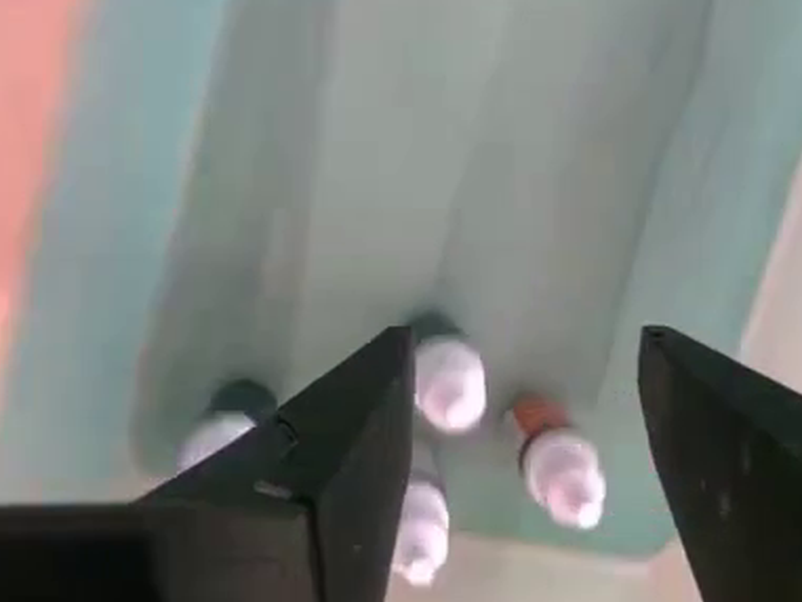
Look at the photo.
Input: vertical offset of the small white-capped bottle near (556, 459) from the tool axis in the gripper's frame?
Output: Shift 5.4 centimeters down.
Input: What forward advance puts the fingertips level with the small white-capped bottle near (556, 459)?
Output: Looks like 4.6 centimeters.
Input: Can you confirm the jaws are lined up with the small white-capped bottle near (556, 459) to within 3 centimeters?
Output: no
